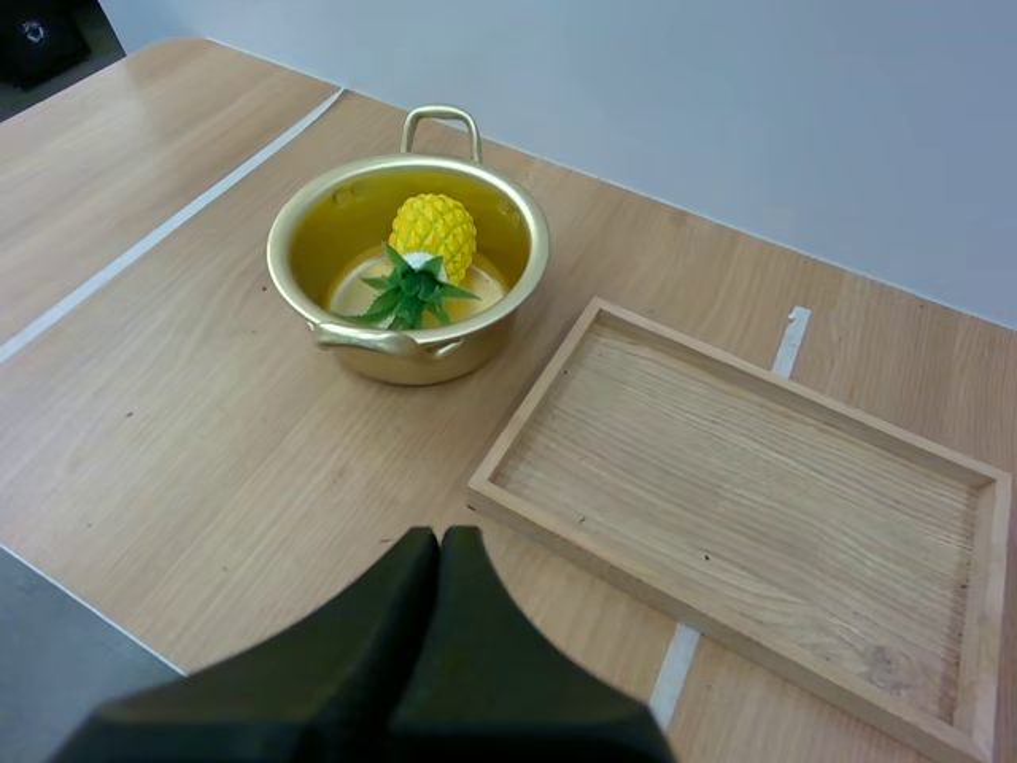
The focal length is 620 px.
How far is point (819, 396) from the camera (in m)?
0.368
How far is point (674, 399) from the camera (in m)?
0.380
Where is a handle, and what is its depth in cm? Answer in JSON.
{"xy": [429, 112], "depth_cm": 40.9}
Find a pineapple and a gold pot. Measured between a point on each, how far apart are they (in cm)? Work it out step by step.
Pineapple: pixel (433, 223), depth: about 39.4 cm
Gold pot: pixel (340, 215), depth: about 40.7 cm
Gap in the image plane: about 6.3 cm
Depth gap = 40.7 - 39.4 = 1.3 cm
Distance = sqrt(gap in the image plane^2 + depth gap^2) = sqrt(6.3^2 + 1.3^2) = 6.4 cm
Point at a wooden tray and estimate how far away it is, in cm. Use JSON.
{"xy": [811, 533], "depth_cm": 33.4}
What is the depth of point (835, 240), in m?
0.455
